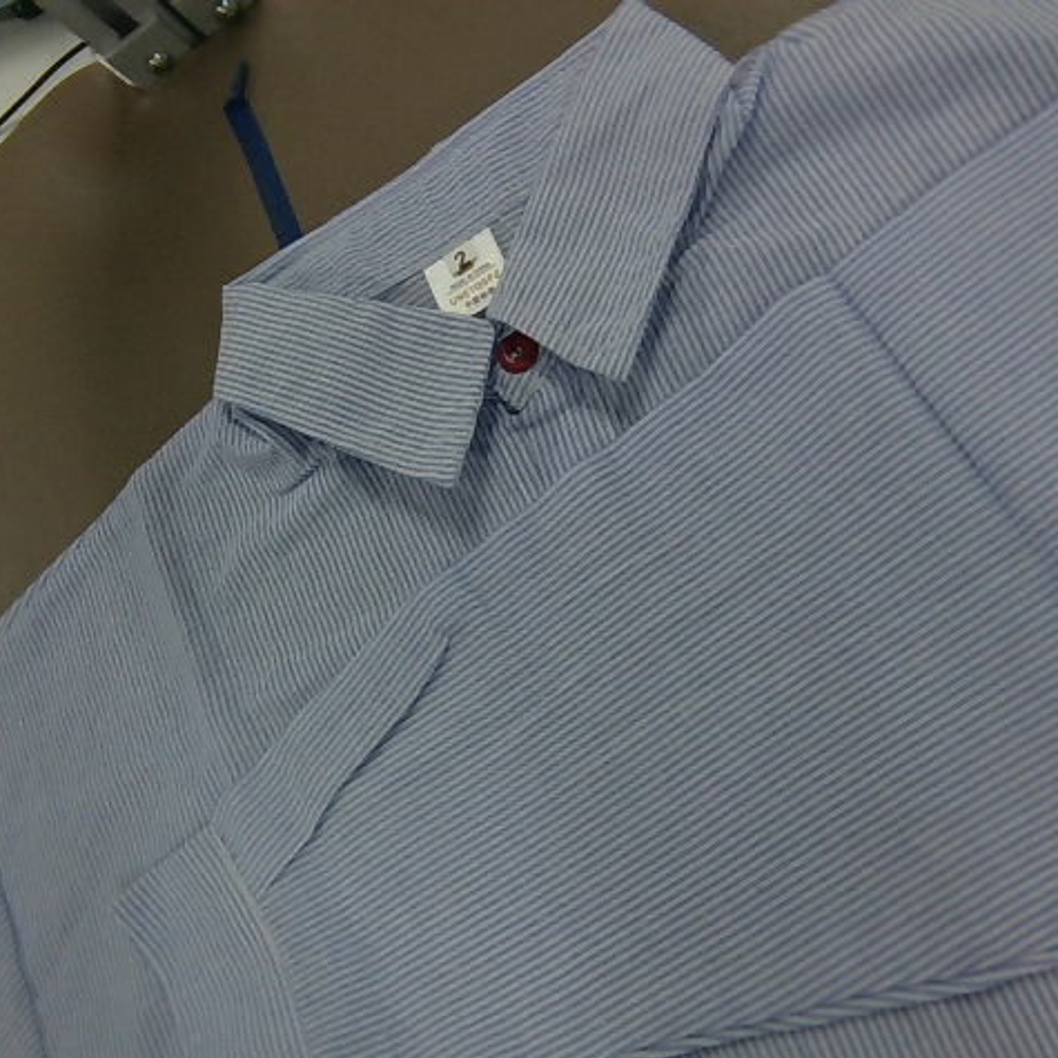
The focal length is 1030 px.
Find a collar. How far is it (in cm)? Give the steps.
Position in the image: (606, 132)
Edge pixels: (293, 426), (712, 127)
Apparent span = √((712 - 293)² + (426 - 127)²) = 515 px
Actual span ≈ 15.4 cm
Depth = focal length · actual span / apparent span = 1030 · 15.4 / 515 = 30.8 cm
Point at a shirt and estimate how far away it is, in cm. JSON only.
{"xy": [684, 691], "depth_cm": 28.2}
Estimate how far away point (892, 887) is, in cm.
25.4
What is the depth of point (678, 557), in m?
0.289
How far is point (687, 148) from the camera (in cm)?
29.7
